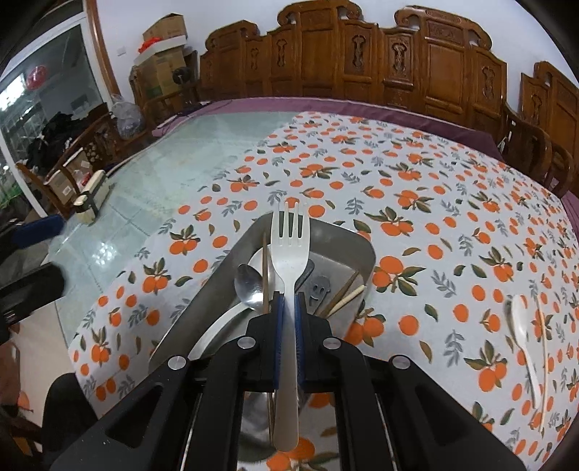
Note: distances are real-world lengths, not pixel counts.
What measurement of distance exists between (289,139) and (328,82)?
0.886 meters

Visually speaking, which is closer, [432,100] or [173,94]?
[432,100]

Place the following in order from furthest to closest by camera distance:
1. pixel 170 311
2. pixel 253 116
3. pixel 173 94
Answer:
pixel 173 94 → pixel 253 116 → pixel 170 311

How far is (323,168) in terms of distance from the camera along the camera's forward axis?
0.362 meters

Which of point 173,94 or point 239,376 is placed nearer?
point 239,376

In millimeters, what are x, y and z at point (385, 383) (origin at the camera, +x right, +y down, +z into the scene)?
(35, 49, 62)

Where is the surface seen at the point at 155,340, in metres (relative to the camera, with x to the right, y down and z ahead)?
(-0.151, 0.108, 0.204)

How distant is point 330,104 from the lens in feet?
3.031

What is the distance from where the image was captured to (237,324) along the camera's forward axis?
0.674ft

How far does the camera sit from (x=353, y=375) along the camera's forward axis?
61 millimetres

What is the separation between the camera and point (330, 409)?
5.79 inches

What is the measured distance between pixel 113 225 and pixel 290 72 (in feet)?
4.176

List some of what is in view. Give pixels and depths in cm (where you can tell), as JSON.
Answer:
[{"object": "metal spoon", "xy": [249, 284], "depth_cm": 20.3}, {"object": "smiley-face utensil", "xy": [318, 286], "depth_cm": 21.9}, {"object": "thin chopstick", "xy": [545, 363]}, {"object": "white plastic fork", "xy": [290, 246], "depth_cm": 15.1}, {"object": "white plastic spoon", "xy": [521, 326]}, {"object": "steel tray", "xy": [347, 239], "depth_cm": 20.1}]

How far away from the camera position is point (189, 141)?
22.88 inches

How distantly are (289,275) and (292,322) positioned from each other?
0.107 ft

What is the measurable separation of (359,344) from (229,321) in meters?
0.121

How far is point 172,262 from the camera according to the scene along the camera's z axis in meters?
0.274

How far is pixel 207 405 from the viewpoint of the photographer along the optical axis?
1.90 inches
